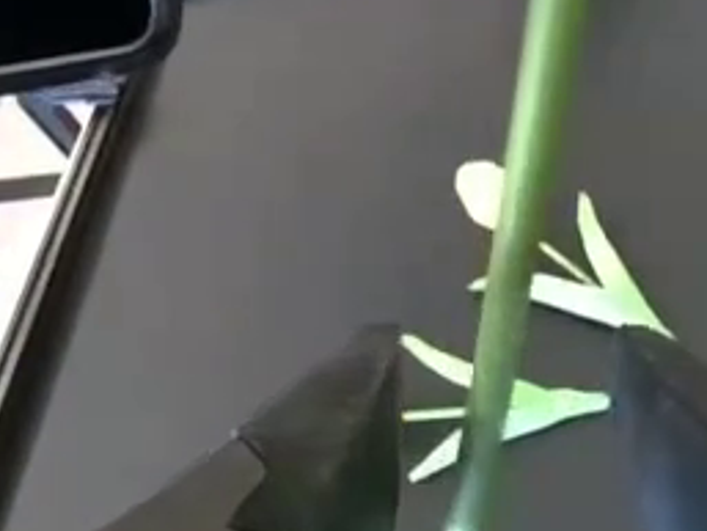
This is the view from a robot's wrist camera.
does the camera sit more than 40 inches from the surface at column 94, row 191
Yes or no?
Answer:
no
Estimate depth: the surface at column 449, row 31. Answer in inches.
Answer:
It's roughly 24.9 inches from the lens.
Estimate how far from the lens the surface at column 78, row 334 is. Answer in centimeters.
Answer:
The surface at column 78, row 334 sits about 60.4 centimeters away.
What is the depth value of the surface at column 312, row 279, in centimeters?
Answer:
Depth: 55.6 centimeters.
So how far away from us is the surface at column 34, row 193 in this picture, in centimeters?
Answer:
Its depth is about 214.2 centimeters.
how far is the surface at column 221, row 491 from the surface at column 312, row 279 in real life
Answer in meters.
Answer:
That's roughly 0.489 meters.
